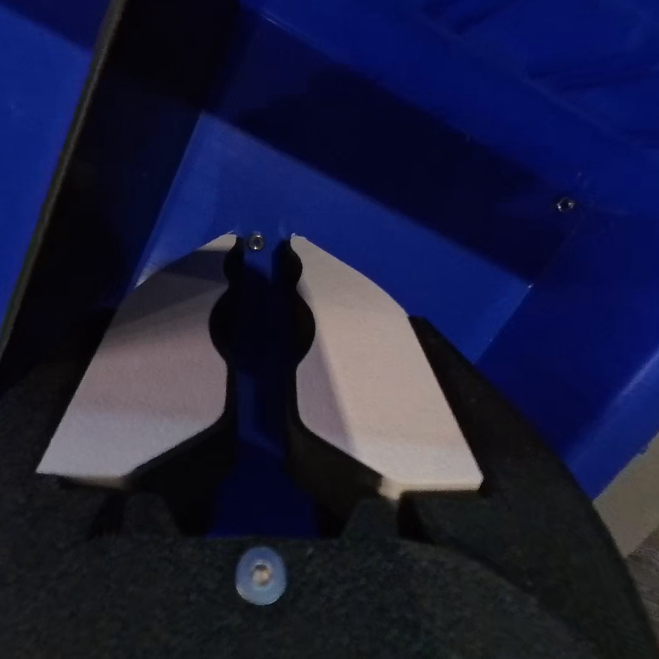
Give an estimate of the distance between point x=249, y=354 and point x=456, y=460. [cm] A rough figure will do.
Around 10 centimetres, point to point.
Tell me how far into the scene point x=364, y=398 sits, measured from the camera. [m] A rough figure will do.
Approximately 0.08 metres.
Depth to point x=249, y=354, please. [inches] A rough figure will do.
About 6 inches from the camera.
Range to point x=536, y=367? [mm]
The camera is 149 millimetres from point x=536, y=367.
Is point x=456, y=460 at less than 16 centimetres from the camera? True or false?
True.
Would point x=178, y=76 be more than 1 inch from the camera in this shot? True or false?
True.
